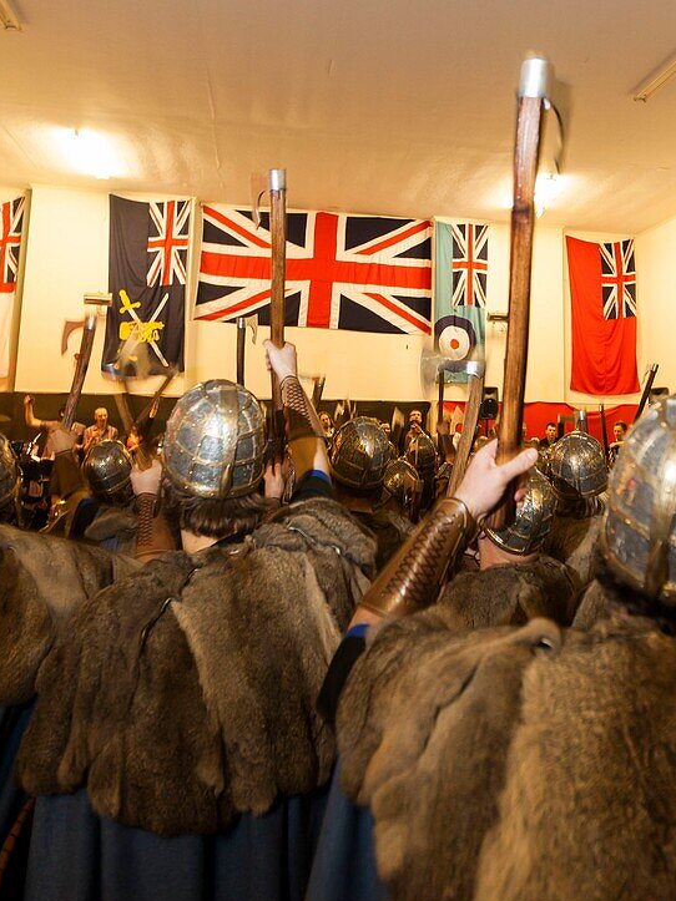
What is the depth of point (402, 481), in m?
4.305
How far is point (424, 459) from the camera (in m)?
5.344
